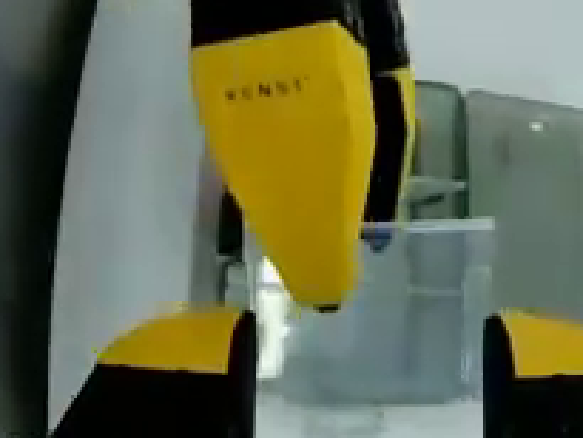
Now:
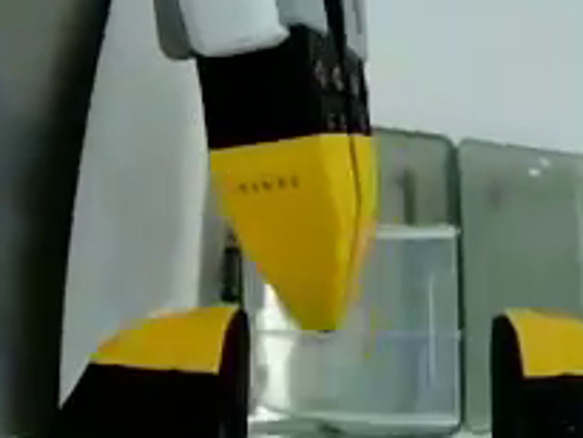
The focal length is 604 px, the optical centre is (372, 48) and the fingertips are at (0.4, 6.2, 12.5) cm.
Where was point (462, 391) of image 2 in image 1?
[463, 355]
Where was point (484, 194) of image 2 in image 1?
[492, 148]
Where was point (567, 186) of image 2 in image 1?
[573, 142]
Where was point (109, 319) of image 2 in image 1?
[111, 305]
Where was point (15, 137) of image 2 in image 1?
[9, 92]
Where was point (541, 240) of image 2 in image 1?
[548, 197]
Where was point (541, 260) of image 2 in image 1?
[548, 218]
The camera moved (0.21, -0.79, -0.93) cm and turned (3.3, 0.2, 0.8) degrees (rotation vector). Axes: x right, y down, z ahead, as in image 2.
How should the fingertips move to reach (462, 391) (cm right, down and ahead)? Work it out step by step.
Match in image 1: (463, 355)
Lens distortion: too large to triangulate
Estimated depth ~ 26.1 cm
Right of the camera ~ 4.4 cm
Down from the camera ~ 16.9 cm
Offset = (right, down, depth) - fingertips = (4.4, 16.9, 26.1) - (0.4, 6.2, 12.5) = (4.0, 10.7, 13.6) cm
Between the fingers? no
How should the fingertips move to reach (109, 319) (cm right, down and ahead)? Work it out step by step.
Match in image 1: (111, 305)
Lens distortion: too large to triangulate
Estimated depth ~ 25.7 cm
Right of the camera ~ -13.0 cm
Down from the camera ~ 13.5 cm
Offset = (right, down, depth) - fingertips = (-13.0, 13.5, 25.7) - (0.4, 6.2, 12.5) = (-13.4, 7.3, 13.2) cm
Between the fingers? no
